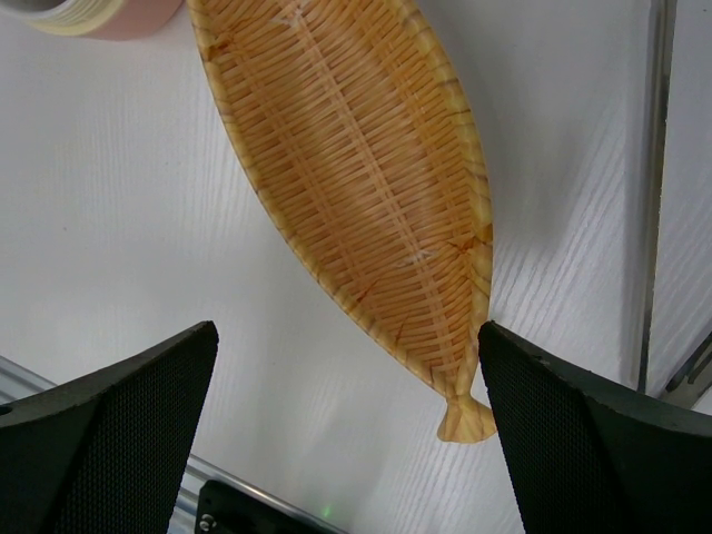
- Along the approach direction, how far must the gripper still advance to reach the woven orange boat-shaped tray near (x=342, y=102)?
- 117 mm
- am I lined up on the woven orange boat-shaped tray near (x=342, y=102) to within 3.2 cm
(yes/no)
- yes
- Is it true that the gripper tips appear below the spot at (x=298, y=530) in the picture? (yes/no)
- no
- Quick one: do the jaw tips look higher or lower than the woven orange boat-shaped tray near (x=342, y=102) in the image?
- lower
